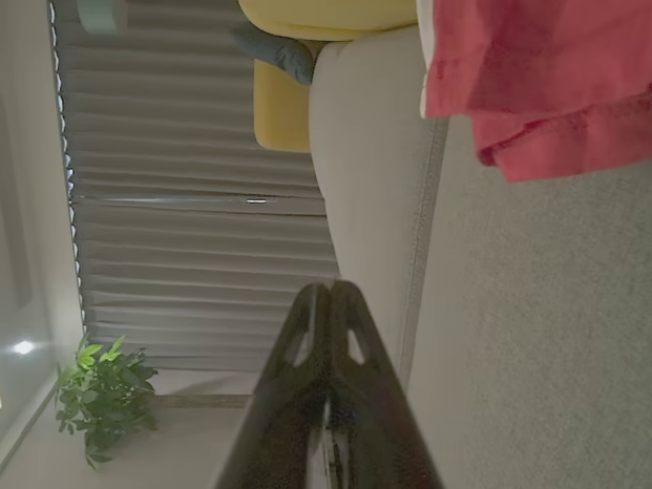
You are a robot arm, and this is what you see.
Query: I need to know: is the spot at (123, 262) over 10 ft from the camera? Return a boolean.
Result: true
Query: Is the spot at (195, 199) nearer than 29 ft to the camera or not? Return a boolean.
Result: true
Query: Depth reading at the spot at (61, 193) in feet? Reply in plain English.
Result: The depth of the spot at (61, 193) is 12.5 ft.
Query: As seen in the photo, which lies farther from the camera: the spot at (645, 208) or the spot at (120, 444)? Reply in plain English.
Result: In terms of distance to the camera, between the spot at (645, 208) and the spot at (120, 444) the larger belongs to the spot at (120, 444).
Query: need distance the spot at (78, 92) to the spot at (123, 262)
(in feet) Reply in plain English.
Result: The spot at (123, 262) lies at a distance from the spot at (78, 92) of about 4.2 ft.
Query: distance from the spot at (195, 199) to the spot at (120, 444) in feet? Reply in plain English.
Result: The straight-line distance between the spot at (195, 199) and the spot at (120, 444) is 5.9 ft.
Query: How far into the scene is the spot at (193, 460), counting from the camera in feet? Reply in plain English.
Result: Seen from the camera, the spot at (193, 460) lies at a depth of 10.9 ft.
